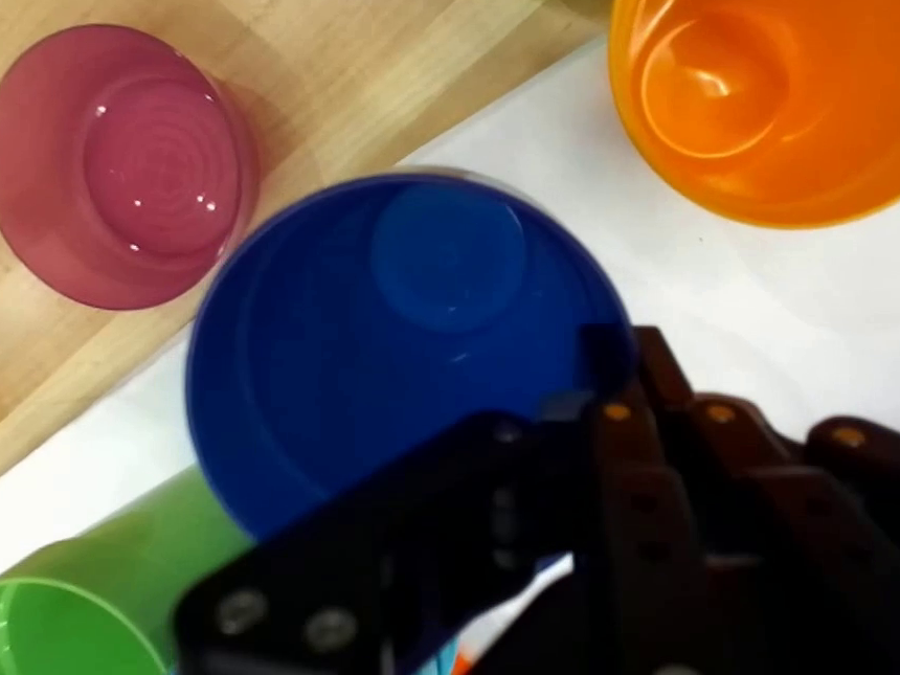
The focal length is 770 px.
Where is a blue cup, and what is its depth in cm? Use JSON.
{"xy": [402, 301], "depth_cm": 21.1}
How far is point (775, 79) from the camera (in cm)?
31.7
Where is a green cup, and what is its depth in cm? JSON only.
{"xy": [72, 613], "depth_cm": 30.0}
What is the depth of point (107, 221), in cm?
37.8
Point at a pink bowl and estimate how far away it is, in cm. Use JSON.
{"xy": [118, 148], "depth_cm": 37.1}
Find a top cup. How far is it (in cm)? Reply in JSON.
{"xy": [811, 35], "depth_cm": 29.6}
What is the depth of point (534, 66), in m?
0.336
